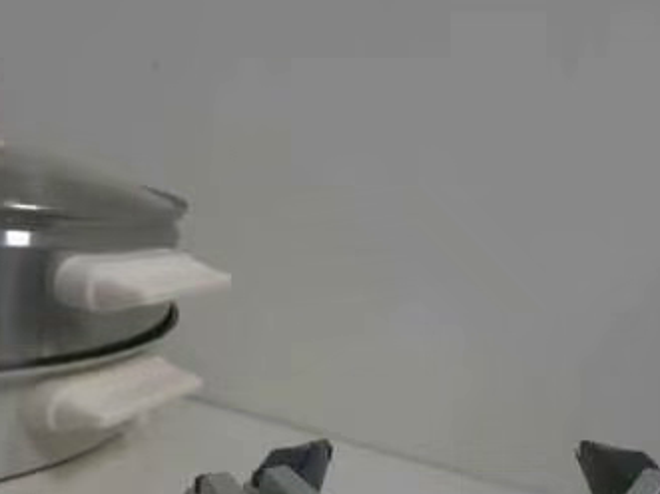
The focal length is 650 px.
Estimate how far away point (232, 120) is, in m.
0.632
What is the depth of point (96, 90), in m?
0.663
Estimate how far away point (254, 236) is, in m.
0.643
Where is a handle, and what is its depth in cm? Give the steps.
Location: (96, 399)
Edge pixels: (23, 419), (194, 375)
Apparent size = sqrt((194 - 23)**2 + (419 - 375)**2) = 177 px
Actual size ~ 8.9 cm
Distance from the camera = focal length * actual size / apparent size = 650 * 8.9 / 177 = 32.7 cm
